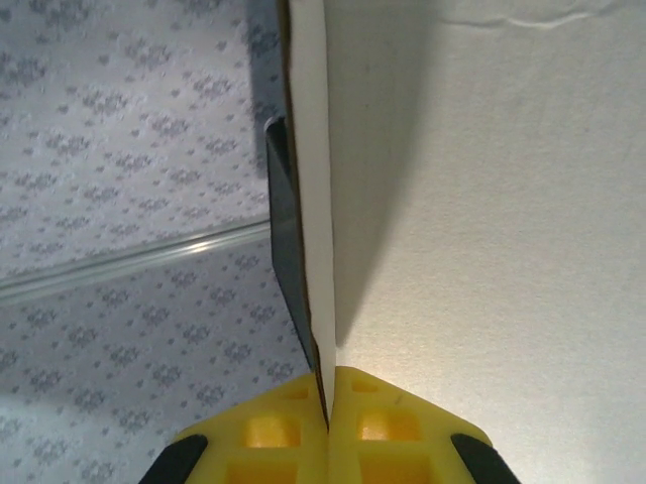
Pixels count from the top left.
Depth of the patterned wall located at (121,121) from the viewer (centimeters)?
51.0 cm, roughly.

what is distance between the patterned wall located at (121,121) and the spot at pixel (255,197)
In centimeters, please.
About 30.3 cm, straight-line.

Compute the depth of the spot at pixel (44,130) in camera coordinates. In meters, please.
Looks like 0.482 m.

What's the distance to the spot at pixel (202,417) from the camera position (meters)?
0.683 m.

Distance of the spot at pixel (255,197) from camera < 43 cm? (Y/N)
N

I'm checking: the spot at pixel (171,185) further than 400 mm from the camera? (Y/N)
Y

